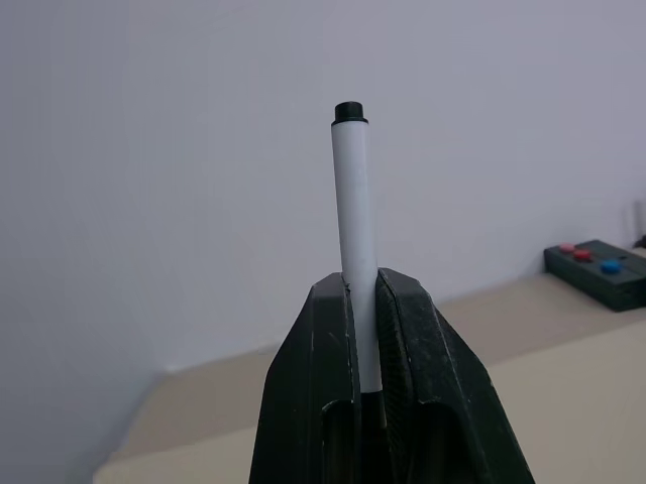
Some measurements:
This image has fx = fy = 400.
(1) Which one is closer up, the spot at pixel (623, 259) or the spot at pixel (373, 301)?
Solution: The spot at pixel (373, 301).
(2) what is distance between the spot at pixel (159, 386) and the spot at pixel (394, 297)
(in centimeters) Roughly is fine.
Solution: 62 cm.
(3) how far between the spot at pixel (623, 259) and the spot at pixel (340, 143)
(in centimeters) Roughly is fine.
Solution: 64 cm.
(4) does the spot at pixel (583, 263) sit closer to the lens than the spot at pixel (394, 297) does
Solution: No.
